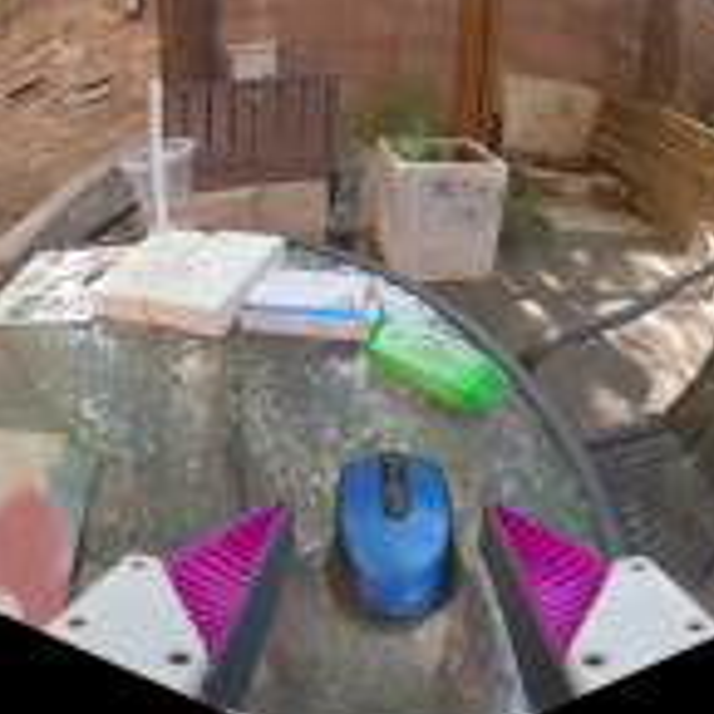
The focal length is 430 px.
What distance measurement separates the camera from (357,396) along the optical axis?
28.4 centimetres

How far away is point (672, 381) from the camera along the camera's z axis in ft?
4.263

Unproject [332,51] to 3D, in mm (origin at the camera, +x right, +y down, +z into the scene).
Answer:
(-212, -2156, 2490)

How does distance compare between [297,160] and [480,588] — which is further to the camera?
[297,160]

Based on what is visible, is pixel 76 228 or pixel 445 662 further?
pixel 76 228

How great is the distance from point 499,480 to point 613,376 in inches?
53.80

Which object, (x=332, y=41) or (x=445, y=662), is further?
(x=332, y=41)

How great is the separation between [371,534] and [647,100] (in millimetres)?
3184

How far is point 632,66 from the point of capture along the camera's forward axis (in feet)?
7.976

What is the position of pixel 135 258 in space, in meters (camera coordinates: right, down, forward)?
(-0.219, -0.095, 0.376)

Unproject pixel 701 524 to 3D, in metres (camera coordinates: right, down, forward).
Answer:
(0.582, 0.294, 0.511)

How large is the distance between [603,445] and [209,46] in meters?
3.257

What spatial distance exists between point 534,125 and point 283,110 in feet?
8.510

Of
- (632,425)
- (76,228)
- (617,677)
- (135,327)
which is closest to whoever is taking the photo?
(617,677)

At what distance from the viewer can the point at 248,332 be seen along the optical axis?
333 millimetres

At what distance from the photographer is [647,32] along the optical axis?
1778 mm

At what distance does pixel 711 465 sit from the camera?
56.5 cm

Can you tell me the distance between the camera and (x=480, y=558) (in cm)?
19.8

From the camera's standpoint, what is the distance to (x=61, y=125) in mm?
2314

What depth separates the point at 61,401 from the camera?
0.908ft

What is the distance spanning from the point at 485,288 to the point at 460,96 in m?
0.942

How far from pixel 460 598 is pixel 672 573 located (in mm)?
556

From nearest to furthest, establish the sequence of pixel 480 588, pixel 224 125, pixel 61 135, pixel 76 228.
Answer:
pixel 480 588 < pixel 224 125 < pixel 76 228 < pixel 61 135
